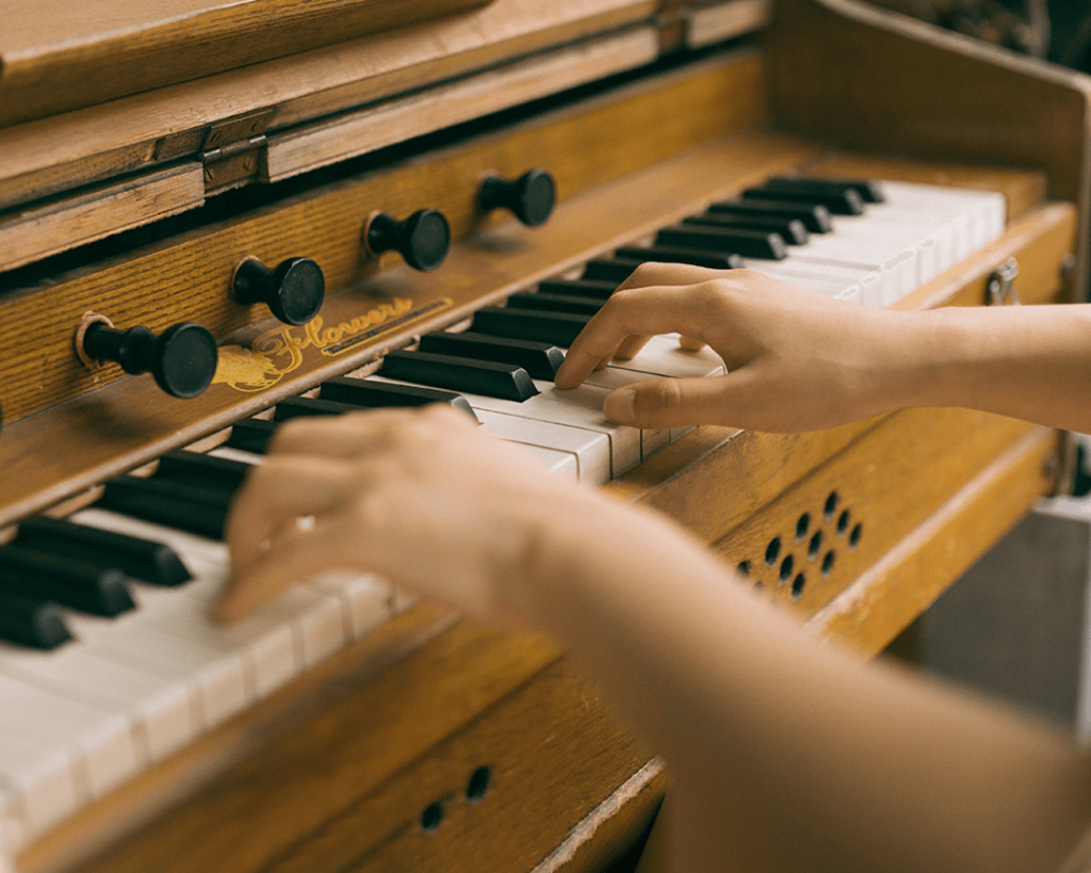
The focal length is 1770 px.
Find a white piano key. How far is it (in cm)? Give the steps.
Location: (574, 417)
Opposite edges: (462, 395), (639, 443)
Span in pixels = sqrt((639 - 462)^2 + (443 - 395)^2) = 183 px
Real span: about 8.8 cm
Distance from the camera = focal length * real span / span in pixels = 1770 * 8.8 / 183 = 85.1 cm
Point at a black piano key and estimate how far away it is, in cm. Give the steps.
Location: (103, 548)
Opposite edges: (18, 526), (189, 571)
Span in pixels = sqrt((189 - 18)^2 + (571 - 526)^2) = 177 px
Real span: about 7.2 cm
Distance from the camera = focal length * real span / span in pixels = 1770 * 7.2 / 177 = 72.0 cm
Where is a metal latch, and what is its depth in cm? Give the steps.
Location: (233, 150)
Opposite edges: (206, 192), (265, 110)
Span in pixels = sqrt((265 - 206)^2 + (192 - 110)^2) = 101 px
Real span: about 5.1 cm
Distance from the camera = focal length * real span / span in pixels = 1770 * 5.1 / 101 = 89.4 cm
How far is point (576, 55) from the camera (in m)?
1.114
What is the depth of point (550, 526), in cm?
66.4
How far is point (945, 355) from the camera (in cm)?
87.1
